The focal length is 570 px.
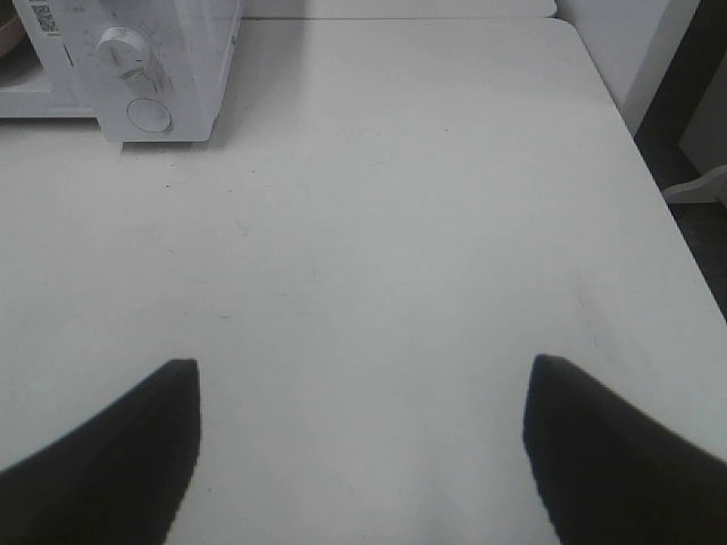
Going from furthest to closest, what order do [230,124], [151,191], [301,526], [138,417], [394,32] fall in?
[394,32], [230,124], [151,191], [301,526], [138,417]

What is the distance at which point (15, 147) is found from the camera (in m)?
0.52

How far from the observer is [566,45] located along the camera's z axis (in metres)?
0.64

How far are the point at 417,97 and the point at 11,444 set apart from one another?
446 mm

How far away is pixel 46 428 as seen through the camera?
13.80 inches

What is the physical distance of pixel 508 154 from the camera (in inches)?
20.37

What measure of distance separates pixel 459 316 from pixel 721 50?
147.7 cm

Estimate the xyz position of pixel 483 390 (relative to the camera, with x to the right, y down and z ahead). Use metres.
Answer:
(0.076, 0.089, 0.361)

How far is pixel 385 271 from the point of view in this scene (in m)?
0.43

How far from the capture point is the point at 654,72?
535 mm

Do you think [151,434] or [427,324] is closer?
[151,434]

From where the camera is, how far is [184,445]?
0.355 ft

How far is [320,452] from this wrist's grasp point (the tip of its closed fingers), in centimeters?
23.5

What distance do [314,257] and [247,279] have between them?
53mm

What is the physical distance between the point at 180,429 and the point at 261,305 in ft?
0.99

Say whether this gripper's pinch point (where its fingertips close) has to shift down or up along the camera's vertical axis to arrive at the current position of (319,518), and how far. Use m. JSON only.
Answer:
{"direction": "down", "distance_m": 0.116}

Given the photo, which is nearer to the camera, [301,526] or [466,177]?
[301,526]

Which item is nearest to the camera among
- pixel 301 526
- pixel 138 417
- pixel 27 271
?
pixel 138 417

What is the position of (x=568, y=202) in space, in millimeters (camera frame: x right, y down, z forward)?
(171, -39, 476)

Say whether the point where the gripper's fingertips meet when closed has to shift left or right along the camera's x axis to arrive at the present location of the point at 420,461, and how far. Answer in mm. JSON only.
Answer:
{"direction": "right", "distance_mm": 33}

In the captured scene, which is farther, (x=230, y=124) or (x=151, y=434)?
(x=230, y=124)

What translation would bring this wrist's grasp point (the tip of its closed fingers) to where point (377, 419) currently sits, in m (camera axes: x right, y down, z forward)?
(0.008, 0.073, 0.228)

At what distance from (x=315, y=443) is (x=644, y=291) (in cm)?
25.9

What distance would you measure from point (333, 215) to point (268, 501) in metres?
0.23

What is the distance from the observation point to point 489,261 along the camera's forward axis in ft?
1.42

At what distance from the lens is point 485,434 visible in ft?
1.12

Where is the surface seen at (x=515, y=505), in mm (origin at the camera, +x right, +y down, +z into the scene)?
(83, 141, 315)
